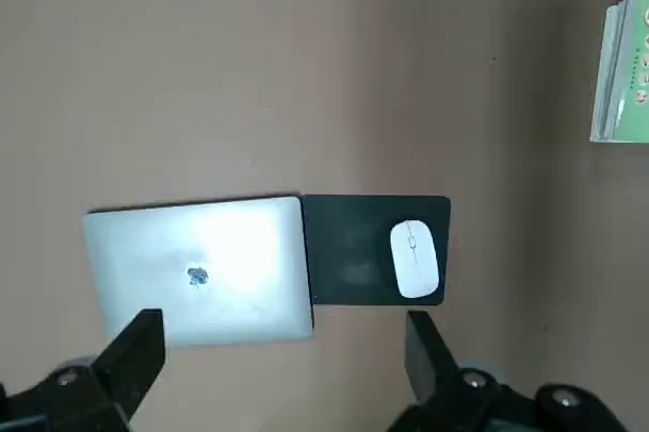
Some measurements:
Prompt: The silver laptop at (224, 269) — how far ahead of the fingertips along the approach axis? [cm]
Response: 40.7cm

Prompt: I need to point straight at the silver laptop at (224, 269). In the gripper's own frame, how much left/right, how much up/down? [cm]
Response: Left 11.8cm; down 12.4cm

